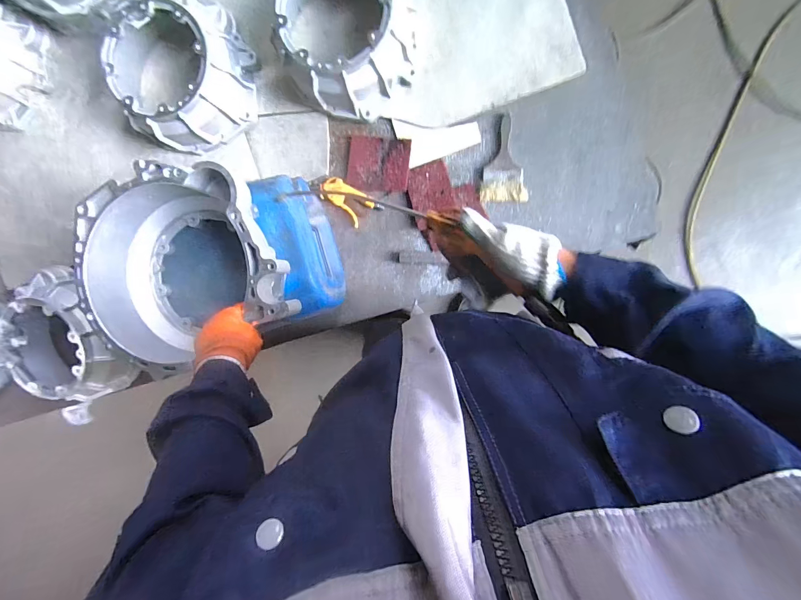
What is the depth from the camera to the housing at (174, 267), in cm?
63.8
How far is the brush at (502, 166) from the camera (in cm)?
85.5
